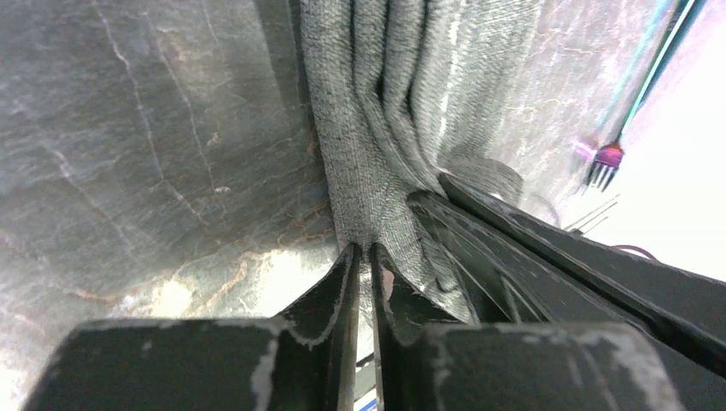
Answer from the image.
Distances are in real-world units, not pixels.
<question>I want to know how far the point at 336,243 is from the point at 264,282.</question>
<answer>0.032 m or so.</answer>
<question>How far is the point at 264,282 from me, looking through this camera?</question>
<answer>It's 0.133 m away.</answer>
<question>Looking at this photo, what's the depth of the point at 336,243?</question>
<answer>Around 0.150 m.</answer>
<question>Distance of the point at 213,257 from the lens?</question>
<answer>About 0.112 m.</answer>
